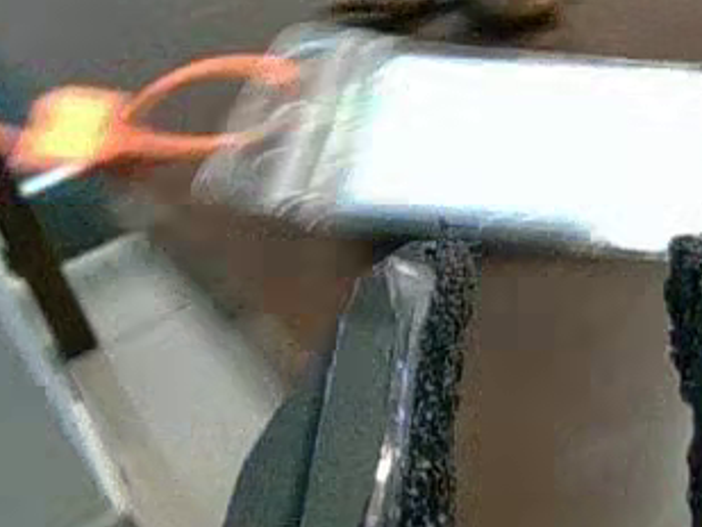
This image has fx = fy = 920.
Prompt: Which one is farther, camera-wise: the spot at (130,169) or the spot at (57,73)?
Response: the spot at (57,73)

Prompt: Compute the depth of the spot at (139,223) in camera coordinates. (Unit: centimeters) A rough figure will do.
Response: 19 centimeters

Prompt: Please determine how far apart the spot at (39,71) and the spot at (130,169) are. (Unit: centimeters) A rough figure will do.
Response: 5 centimeters

Prompt: Looking at this photo, what's the depth of the spot at (39,71), in centimeters? A rough figure will do.
Response: 24 centimeters

Prompt: Which one's nearer, the spot at (35,76) or the spot at (475,180)?
Response: the spot at (475,180)

Prompt: What's the distance between the spot at (496,114) and the spot at (35,76), in centimeters? A rough figure will do.
Response: 12 centimeters

